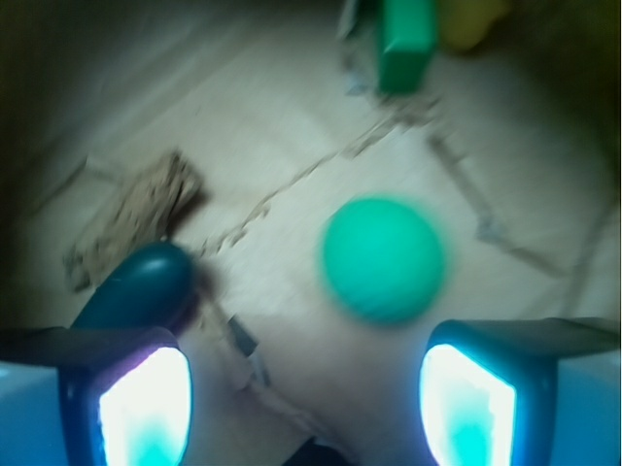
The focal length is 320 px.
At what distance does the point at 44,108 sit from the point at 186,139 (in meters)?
0.061

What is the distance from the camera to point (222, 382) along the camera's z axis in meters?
0.114

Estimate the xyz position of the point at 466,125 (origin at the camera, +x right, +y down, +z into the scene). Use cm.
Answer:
(6.7, -4.4, 12.2)

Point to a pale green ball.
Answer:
[385,257]

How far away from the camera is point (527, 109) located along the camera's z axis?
0.120 m

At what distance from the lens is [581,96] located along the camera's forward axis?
0.115m

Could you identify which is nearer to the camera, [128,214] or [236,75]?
[128,214]

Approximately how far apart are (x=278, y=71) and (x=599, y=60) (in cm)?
12.9

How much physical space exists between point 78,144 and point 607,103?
8.59 inches

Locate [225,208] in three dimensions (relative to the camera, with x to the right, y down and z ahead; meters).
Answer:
(-0.027, -0.012, 0.127)

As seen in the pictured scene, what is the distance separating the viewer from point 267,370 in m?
0.114

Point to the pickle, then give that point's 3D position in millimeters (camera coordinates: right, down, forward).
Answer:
[136,285], at (-48, 15, 96)

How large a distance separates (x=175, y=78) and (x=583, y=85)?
0.555ft

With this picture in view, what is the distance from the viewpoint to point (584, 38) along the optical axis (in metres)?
0.107

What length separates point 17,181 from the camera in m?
0.129

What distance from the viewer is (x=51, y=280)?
0.410ft

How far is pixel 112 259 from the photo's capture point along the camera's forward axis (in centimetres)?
11.2

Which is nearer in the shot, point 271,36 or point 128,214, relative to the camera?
point 128,214
